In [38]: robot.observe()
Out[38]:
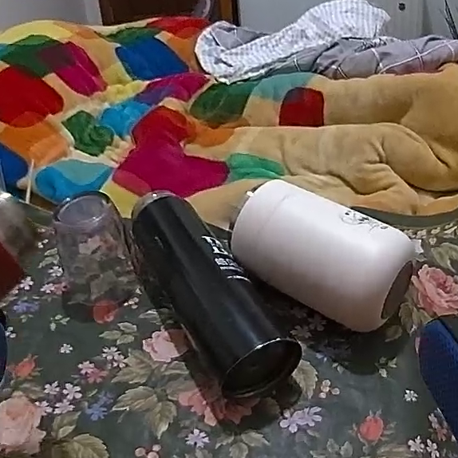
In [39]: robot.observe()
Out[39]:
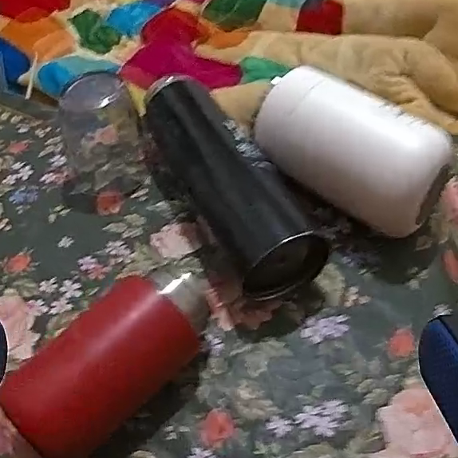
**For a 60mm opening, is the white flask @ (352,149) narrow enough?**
No.

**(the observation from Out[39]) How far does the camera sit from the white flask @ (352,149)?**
Roughly 319mm.

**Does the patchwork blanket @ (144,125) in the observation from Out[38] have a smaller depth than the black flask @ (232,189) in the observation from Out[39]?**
No.

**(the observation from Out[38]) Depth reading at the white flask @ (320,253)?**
Roughly 353mm.

